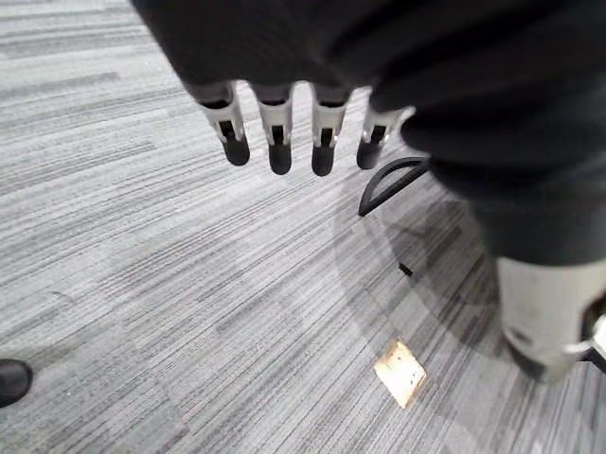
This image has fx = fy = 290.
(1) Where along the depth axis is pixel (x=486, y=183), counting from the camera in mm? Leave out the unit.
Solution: 70
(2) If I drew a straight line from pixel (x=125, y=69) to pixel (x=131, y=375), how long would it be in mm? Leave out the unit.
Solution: 599
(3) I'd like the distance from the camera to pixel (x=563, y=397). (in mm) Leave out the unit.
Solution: 849
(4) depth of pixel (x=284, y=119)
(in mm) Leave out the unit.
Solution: 136
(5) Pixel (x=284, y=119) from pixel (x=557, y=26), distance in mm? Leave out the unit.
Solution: 108
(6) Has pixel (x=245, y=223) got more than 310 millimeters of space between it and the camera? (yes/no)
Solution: Yes
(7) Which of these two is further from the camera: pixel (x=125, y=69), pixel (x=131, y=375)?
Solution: pixel (x=125, y=69)
